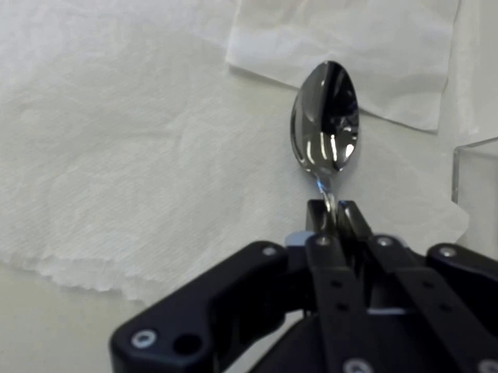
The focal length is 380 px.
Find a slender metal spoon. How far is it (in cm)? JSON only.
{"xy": [324, 119], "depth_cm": 18.0}
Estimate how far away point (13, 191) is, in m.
0.158
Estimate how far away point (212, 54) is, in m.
0.184
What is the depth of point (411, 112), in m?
0.212
